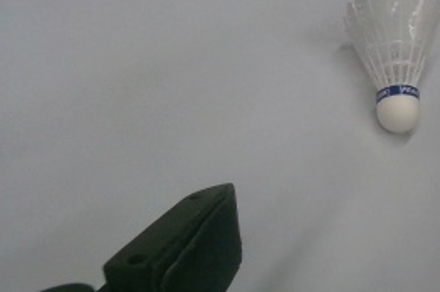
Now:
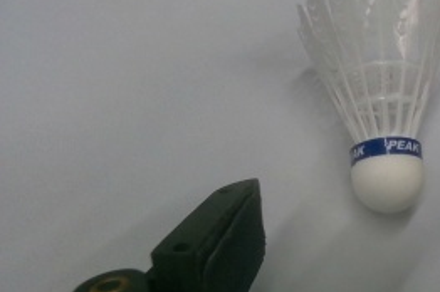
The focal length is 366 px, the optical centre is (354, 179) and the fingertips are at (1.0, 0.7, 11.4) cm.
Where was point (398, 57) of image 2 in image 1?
[410, 39]
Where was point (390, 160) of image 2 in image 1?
[402, 98]
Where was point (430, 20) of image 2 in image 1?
[428, 18]
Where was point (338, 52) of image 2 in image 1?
[374, 34]
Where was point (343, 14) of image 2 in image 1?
[379, 11]
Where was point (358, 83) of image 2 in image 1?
[385, 52]
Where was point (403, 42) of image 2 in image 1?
[413, 30]
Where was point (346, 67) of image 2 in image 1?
[379, 43]
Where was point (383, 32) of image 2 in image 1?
[402, 23]
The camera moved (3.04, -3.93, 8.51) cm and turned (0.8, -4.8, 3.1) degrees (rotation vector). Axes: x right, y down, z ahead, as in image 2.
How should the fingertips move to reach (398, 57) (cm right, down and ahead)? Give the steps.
Same point in image 1: (410, 39)
Lens distortion: small
Without the rotation = (410, 39) rotated by (-0.8, 4.8, -3.1) degrees = (434, 39)
Parallax in x = 434 - 398 = 36 px
Pixels from centre = 434 - 354 = 80 px
Depth = (focal length × move right - pixels from centre × move ahead) / parallax = (366 × 3.04 - 80 × 8.51) / 36 = (1112.64 - 680.8) / 36 = 431.84 / 36 = 12.0 cm
Right of the camera = (x - centre x) × depth / focal length = (398 - 354) × 12.0 / 366 = 1.4 cm
Down from the camera = (y - centre y) × depth / focal length = (57 - 179) × 12.0 / 366 = -4.0 cm
From the fingertips = (right, down, depth) - fingertips = (1.4, -4.0, 12.0) - (1.0, 0.7, 11.4) = (0.4, -4.7, 0.6) cm
If I closed now, would that point be between the fingertips? no
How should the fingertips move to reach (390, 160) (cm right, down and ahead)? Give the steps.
Same point in image 1: (402, 98)
Lens distortion: small
Without the rotation = (402, 98) rotated by (-0.8, 4.8, -3.1) degrees = (429, 99)
Parallax in y = 99 - 160 = -61 px
Pixels from centre = 99 - 179 = -80 px
Depth = (focal length × move down - pixels from centre × move ahead) / parallax = (366 × (-3.93) - (-80) × 8.51) / (-61) = (-1438.38 - (-680.8)) / (-61) = -757.58 / (-61) = 12.4 cm
Right of the camera = (x - centre x) × depth / focal length = (390 - 354) × 12.4 / 366 = 1.2 cm
Down from the camera = (y - centre y) × depth / focal length = (160 - 179) × 12.4 / 366 = -0.6 cm
From the fingertips = (right, down, depth) - fingertips = (1.2, -0.6, 12.4) - (1.0, 0.7, 11.4) = (0.2, -1.3, 1.0) cm
If I closed now, would that point be between the fingertips? maybe
